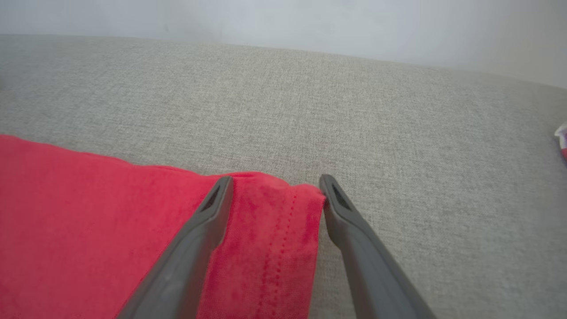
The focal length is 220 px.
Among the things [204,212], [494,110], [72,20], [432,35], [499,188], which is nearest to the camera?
[204,212]

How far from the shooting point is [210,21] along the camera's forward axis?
0.358 metres

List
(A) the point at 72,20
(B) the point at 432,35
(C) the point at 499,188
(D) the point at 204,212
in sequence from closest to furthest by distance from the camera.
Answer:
(D) the point at 204,212, (C) the point at 499,188, (B) the point at 432,35, (A) the point at 72,20

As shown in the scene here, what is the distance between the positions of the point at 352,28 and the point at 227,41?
0.213 m

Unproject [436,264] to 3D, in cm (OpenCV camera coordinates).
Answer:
(7.2, 4.2, 10.0)

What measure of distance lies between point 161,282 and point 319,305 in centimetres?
6.3

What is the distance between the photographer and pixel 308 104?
0.534 feet

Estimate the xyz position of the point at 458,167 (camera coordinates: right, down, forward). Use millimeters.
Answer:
(108, -5, 132)

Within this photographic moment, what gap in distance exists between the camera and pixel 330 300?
91mm

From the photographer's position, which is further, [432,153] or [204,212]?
[432,153]

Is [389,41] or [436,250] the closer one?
[436,250]

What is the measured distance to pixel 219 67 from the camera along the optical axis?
19.4 cm

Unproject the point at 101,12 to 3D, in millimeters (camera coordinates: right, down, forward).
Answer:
(-324, -290, 365)

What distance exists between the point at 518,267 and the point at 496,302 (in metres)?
0.025

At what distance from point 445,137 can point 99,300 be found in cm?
21.5

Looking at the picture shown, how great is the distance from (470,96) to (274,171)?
0.602 ft

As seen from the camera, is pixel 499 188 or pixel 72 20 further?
pixel 72 20

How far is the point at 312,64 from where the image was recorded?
0.202 meters

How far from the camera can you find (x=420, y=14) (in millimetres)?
306

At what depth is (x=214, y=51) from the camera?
0.214m

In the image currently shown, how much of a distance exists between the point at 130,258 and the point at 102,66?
193 millimetres

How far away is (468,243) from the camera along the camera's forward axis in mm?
106

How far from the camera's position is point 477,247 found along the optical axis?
0.344 ft
